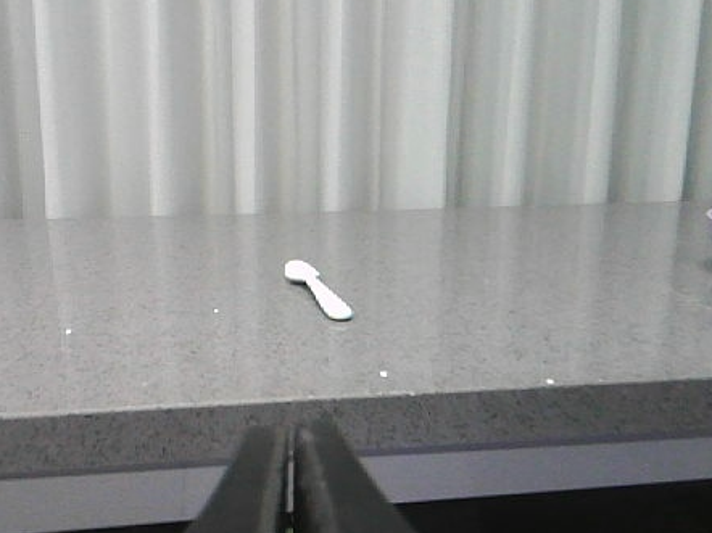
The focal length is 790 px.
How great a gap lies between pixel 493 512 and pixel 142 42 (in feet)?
2.530

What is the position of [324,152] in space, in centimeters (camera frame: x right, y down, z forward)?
(-4.4, -16.2, 113.4)

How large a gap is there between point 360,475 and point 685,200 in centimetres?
130.5

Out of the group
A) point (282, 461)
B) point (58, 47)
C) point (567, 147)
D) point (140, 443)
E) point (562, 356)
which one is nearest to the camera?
point (282, 461)

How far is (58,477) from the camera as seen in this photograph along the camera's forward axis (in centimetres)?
48.8

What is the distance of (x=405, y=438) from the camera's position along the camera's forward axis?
20.71 inches

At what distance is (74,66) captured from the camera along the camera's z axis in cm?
105.3

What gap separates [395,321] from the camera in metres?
0.661

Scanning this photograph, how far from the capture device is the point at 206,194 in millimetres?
1139

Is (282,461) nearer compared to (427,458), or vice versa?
(282,461)

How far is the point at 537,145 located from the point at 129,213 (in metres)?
0.602

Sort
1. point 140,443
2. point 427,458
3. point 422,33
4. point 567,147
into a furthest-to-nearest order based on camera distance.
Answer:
1. point 567,147
2. point 422,33
3. point 427,458
4. point 140,443

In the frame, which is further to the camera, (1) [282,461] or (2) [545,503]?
(2) [545,503]

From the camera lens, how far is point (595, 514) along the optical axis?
58.7cm

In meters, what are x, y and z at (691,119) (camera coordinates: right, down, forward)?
(0.506, -0.222, 1.272)

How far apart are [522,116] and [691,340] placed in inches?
23.65

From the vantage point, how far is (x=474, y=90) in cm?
117.9

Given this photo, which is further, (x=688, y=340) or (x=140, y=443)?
(x=688, y=340)

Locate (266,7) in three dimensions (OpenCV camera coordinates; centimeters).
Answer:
(-12.0, -34.8, 107.1)

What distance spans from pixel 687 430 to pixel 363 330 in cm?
23.6

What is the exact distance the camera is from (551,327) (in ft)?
2.135

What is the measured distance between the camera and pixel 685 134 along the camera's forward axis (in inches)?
48.10

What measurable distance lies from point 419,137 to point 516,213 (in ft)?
0.566
